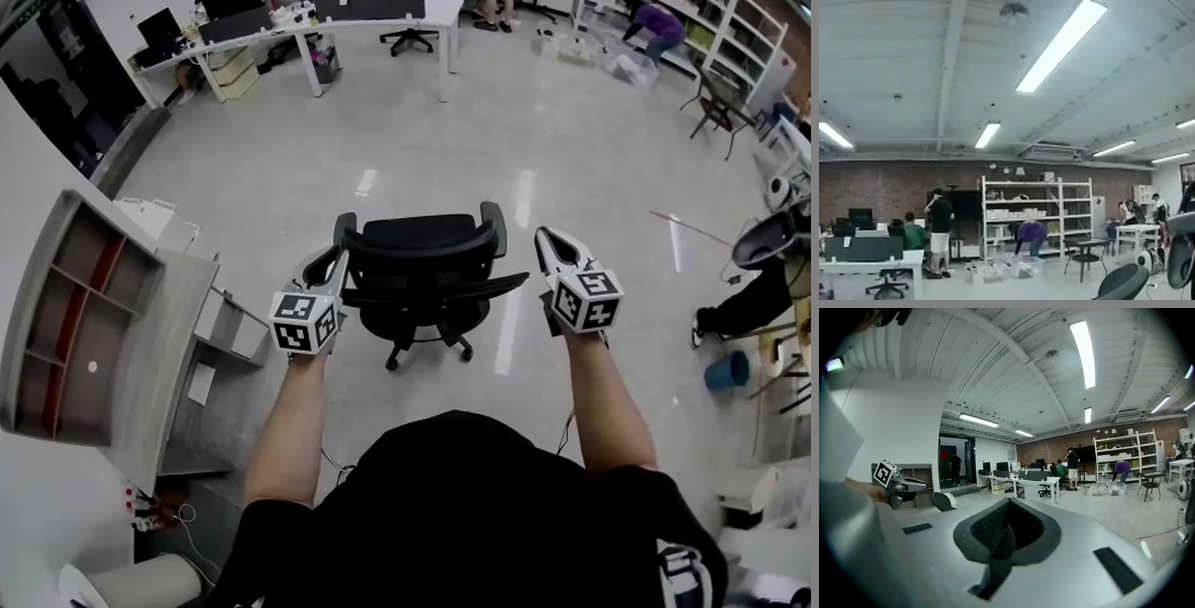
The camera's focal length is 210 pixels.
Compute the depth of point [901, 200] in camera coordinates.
Maybe 14.3 ft.
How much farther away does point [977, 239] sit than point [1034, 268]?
Roughly 4.1 ft.
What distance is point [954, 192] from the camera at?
Roughly 15.2 ft from the viewpoint.
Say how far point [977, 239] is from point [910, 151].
Close to 8.6 ft.
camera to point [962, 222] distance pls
It's roughly 15.1 ft from the lens.
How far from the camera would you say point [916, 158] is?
It's about 15.3 ft away.
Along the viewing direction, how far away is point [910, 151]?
The camera is 15.4 ft from point [910, 151].
